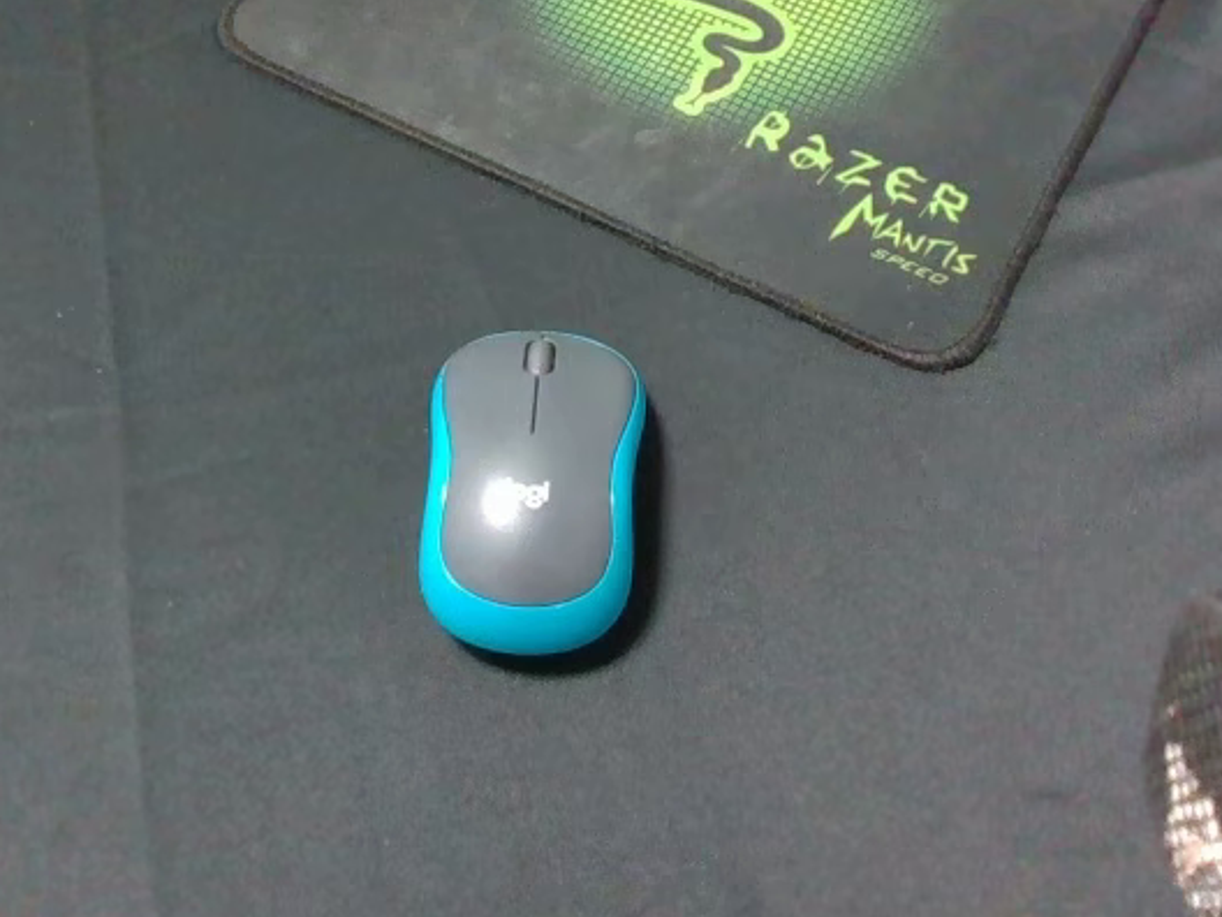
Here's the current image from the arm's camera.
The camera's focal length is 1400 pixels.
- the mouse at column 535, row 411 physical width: 2 in.
